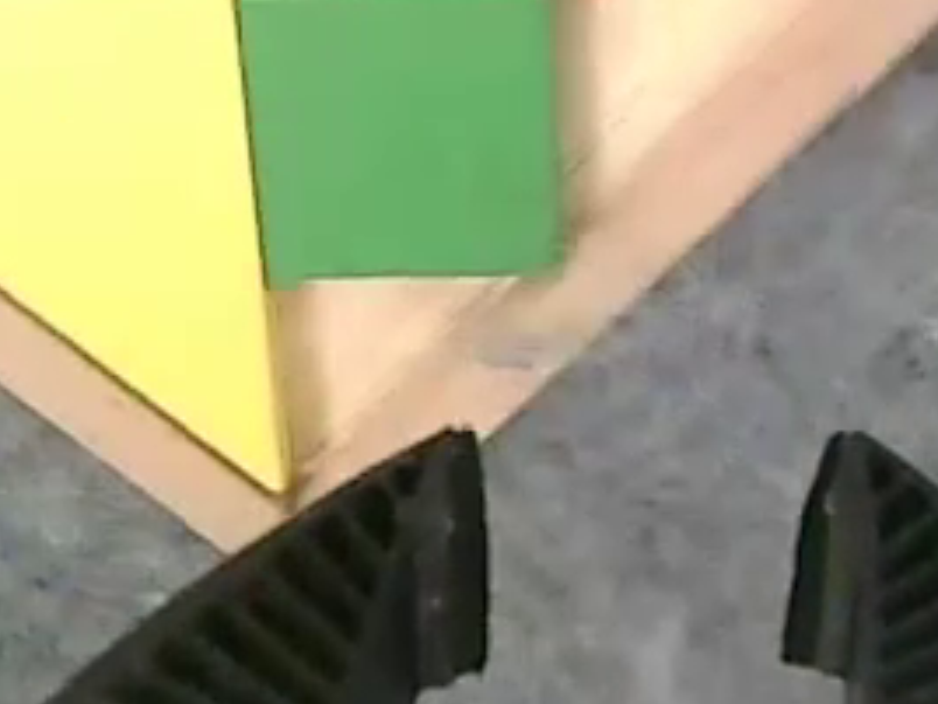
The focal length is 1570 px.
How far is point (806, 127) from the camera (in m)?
0.191
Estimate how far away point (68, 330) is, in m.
0.194
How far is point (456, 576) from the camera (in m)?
0.117
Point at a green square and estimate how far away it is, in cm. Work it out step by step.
Location: (397, 131)
Edge pixels: (253, 140), (557, 124)
Apparent size = sqrt((557 - 253)^2 + (140 - 124)^2) = 304 px
True size: about 3.5 cm
Depth = focal length * true size / apparent size = 1570 * 3.5 / 304 = 18.1 cm
